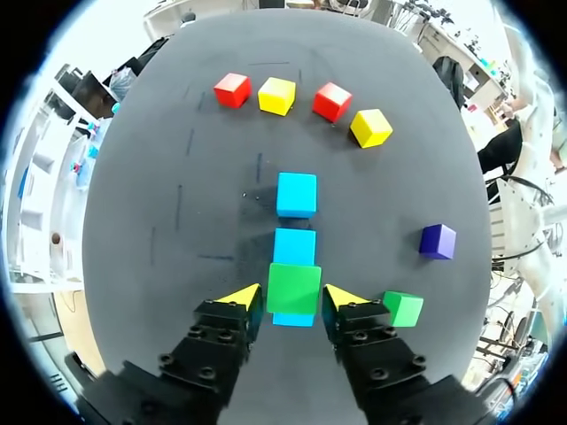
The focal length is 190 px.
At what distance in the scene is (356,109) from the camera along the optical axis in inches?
7.72

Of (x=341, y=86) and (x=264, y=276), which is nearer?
(x=264, y=276)

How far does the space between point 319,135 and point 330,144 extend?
0.055ft

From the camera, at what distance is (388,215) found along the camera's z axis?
174 millimetres

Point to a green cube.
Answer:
[294, 287]

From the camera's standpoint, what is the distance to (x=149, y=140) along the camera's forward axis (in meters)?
0.178

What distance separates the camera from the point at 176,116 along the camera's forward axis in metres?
0.185

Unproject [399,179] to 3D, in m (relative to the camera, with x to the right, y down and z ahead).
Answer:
(0.120, -0.042, 0.182)

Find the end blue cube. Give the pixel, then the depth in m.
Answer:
[292,320], 0.125 m

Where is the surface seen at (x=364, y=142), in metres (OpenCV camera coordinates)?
(0.077, -0.079, 0.175)

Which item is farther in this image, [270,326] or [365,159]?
[365,159]

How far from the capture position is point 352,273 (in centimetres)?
16.2

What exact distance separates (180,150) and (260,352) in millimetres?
232

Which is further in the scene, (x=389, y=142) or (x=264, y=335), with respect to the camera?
(x=389, y=142)

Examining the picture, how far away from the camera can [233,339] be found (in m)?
0.061

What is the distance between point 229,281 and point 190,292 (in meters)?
0.045

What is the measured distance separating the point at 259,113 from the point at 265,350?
251mm

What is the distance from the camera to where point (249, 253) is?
16.2cm

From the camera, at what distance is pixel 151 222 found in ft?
0.529
